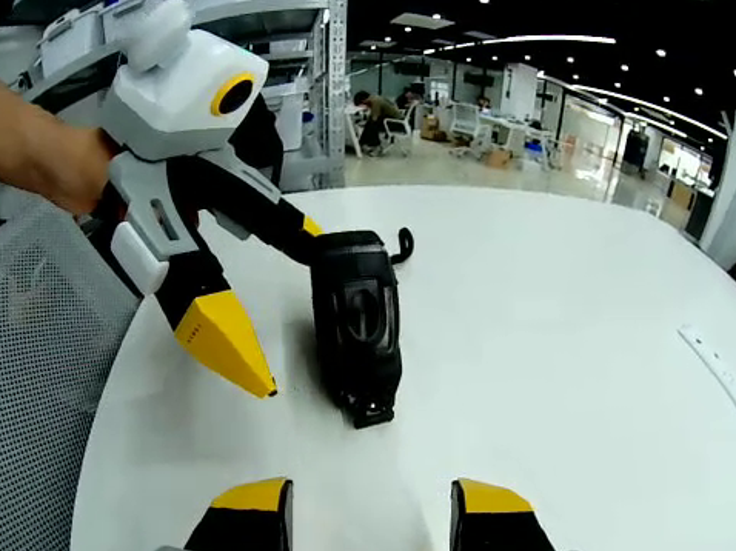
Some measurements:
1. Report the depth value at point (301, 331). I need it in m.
About 0.24 metres
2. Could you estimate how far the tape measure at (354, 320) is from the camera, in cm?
About 16 centimetres
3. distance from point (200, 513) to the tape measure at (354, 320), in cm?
About 13 centimetres
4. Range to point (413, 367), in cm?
About 21 centimetres
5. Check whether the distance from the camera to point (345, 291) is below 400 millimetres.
Yes
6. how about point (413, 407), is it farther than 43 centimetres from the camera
No
